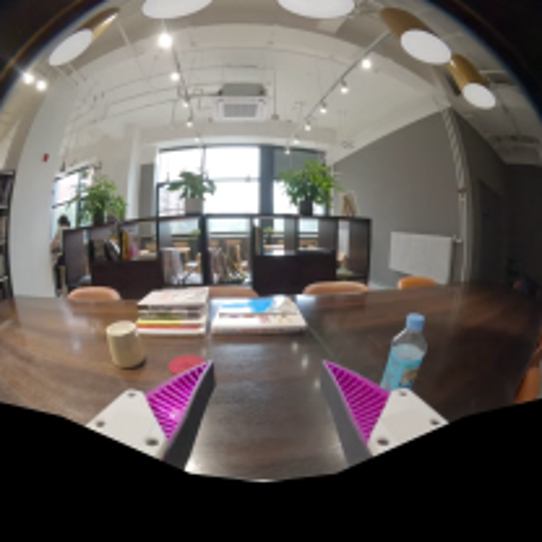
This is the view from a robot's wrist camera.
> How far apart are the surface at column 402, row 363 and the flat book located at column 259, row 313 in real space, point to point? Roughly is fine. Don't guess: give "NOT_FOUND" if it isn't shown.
0.5 metres
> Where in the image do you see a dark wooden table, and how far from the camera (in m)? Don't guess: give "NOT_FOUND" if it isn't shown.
column 264, row 376, 0.4 metres
